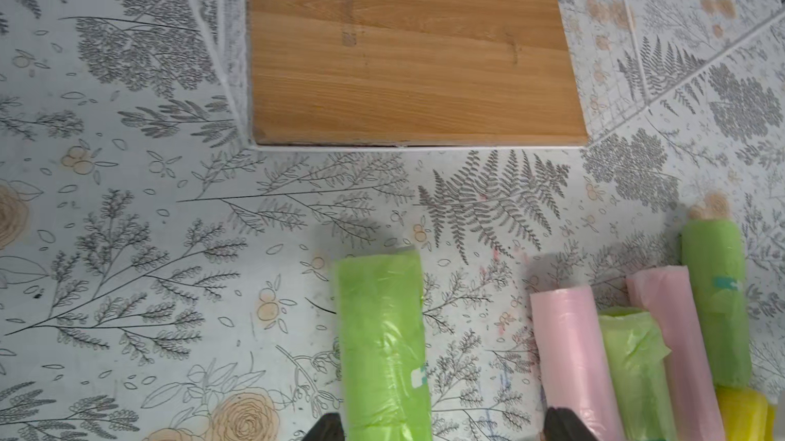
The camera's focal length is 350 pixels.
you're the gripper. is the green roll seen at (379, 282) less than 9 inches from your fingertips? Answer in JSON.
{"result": true}
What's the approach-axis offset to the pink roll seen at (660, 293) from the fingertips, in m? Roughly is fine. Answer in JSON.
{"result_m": 0.18}
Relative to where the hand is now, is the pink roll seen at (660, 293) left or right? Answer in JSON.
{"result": "right"}
